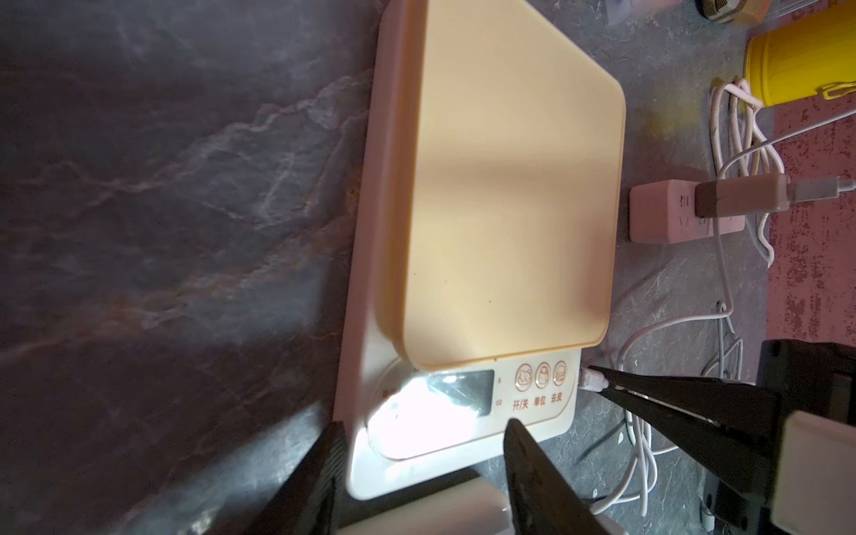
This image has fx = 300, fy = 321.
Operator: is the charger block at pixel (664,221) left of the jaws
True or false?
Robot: False.
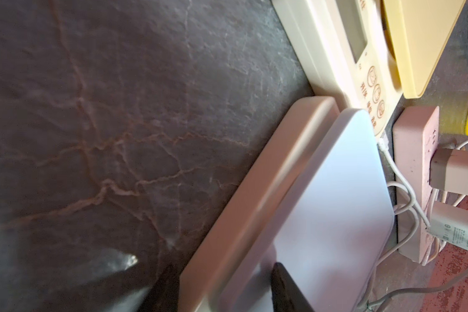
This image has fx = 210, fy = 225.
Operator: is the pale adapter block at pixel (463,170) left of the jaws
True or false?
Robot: False.
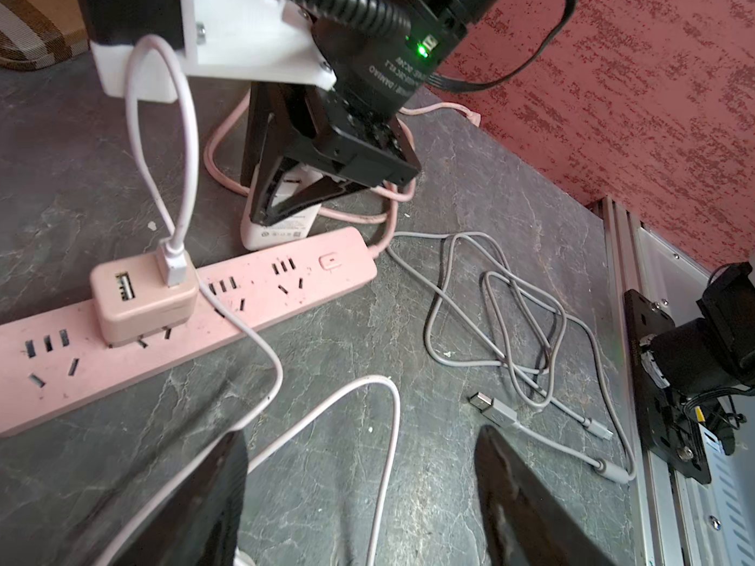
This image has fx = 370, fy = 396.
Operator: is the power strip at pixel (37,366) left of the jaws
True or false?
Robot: True.
